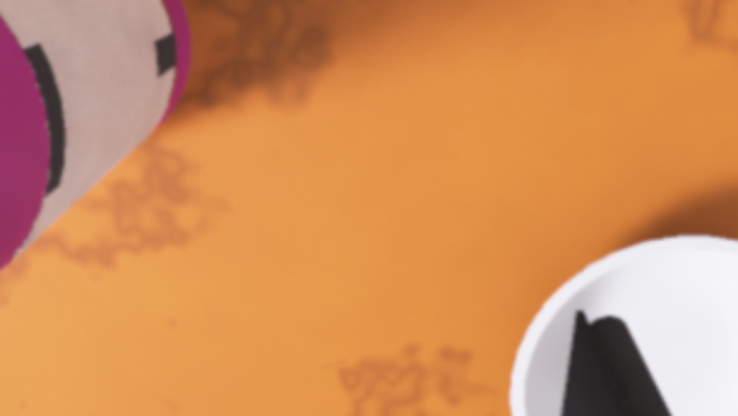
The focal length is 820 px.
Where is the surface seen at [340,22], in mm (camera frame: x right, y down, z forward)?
(-7, -43, 191)

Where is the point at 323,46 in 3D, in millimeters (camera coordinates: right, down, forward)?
(-11, -38, 192)

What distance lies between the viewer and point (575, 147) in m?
0.200

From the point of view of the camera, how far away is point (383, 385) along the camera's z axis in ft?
0.728

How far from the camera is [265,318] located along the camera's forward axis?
0.216 meters

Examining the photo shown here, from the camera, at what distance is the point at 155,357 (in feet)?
0.720

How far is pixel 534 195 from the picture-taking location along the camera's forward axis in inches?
8.04

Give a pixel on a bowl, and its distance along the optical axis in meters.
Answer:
(705,354), 0.214 meters

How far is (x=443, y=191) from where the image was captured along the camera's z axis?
0.669 ft

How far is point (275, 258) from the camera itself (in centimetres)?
21.0

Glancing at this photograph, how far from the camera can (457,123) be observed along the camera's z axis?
19.8cm
